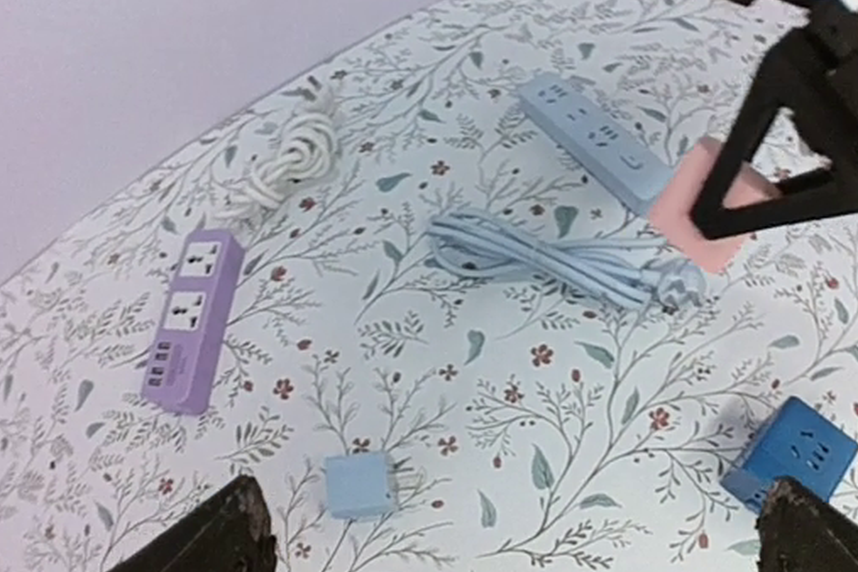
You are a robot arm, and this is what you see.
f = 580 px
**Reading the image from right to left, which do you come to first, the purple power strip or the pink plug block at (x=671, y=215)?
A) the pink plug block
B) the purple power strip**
A

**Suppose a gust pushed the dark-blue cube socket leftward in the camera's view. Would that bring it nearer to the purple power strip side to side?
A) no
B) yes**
B

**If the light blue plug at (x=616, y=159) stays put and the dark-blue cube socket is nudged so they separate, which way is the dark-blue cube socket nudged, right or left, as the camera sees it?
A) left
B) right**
B

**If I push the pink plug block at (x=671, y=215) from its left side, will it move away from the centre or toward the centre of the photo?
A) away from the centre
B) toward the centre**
A

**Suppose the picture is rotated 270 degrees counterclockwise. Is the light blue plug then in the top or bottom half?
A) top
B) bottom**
B

